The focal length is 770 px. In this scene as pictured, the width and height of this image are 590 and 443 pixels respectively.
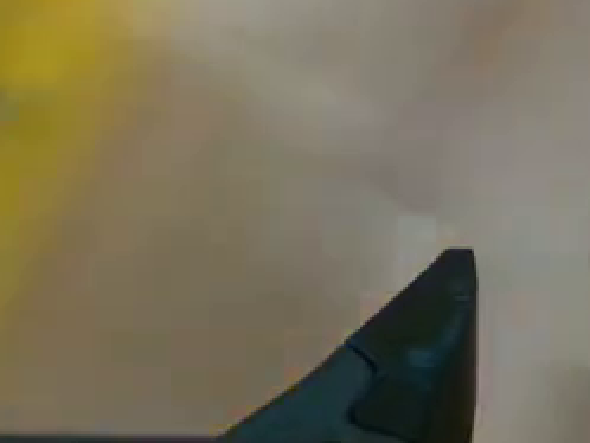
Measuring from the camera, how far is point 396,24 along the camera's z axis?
21.4cm

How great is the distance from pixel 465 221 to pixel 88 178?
9.6 cm

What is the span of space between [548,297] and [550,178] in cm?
3.4

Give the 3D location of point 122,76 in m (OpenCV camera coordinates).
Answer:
(-0.042, -0.037, 0.207)

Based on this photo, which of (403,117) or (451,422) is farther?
(403,117)

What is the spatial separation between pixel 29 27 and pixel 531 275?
14.4cm

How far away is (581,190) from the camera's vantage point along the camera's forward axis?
0.697 ft

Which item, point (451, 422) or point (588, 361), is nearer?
point (451, 422)

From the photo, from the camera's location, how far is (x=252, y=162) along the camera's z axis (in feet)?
0.678

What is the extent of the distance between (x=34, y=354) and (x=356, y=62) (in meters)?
0.106

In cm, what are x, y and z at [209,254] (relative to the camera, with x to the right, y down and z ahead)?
(-2.0, 0.8, 20.3)

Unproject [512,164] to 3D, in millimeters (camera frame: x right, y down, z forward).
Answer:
(62, -16, 212)

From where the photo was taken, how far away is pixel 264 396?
20.0cm

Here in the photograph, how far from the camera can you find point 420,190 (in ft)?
0.686

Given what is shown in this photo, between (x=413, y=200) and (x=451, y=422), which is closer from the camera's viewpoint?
(x=451, y=422)

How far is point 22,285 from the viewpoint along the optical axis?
200 millimetres

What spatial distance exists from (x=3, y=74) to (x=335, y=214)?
8.6cm

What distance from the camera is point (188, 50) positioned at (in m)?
0.209

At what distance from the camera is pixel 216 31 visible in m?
0.210

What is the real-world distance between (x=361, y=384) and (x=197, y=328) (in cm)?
13.6

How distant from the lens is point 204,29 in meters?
0.210
